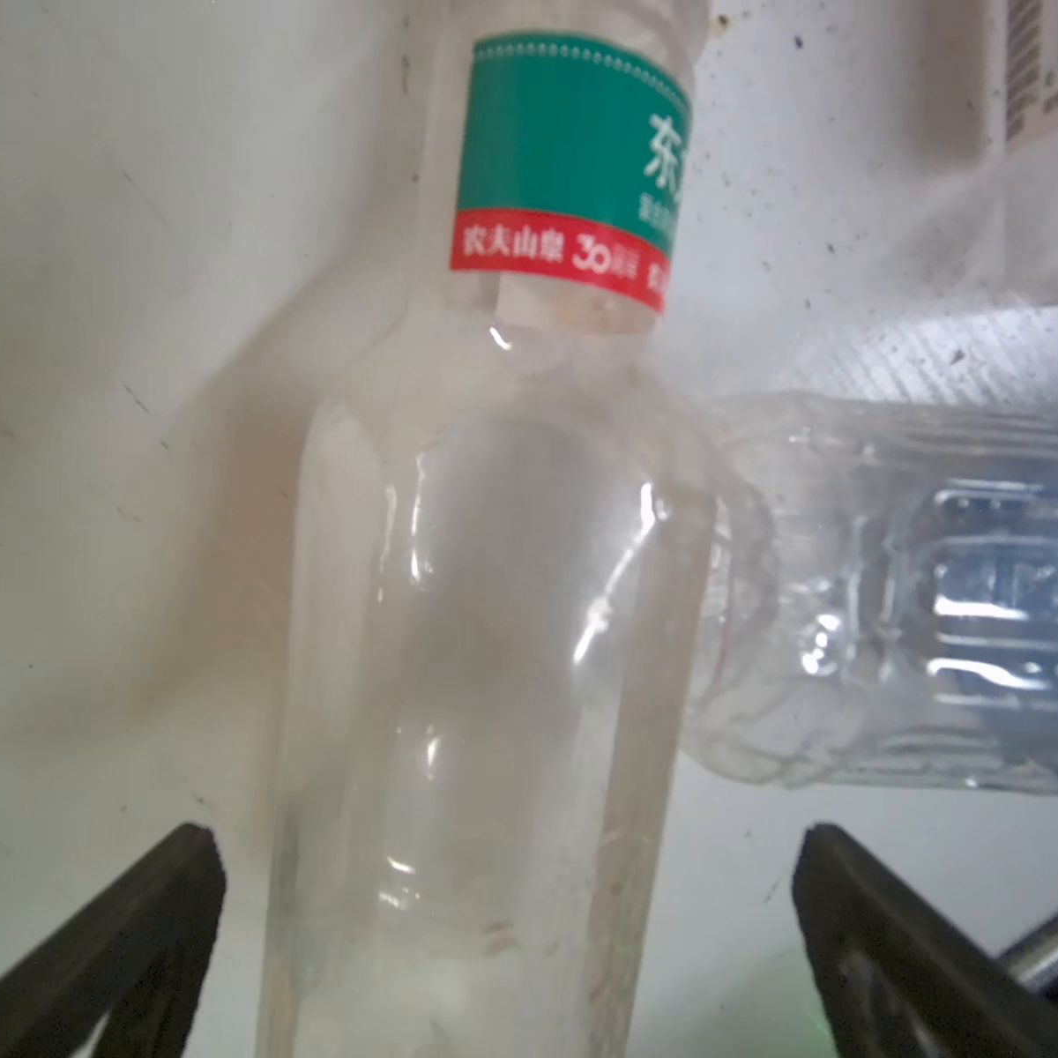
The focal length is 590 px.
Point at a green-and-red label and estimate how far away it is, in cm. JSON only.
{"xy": [576, 112], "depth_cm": 7.5}
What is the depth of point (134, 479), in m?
0.129
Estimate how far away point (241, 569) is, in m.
0.134
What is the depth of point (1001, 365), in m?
0.128
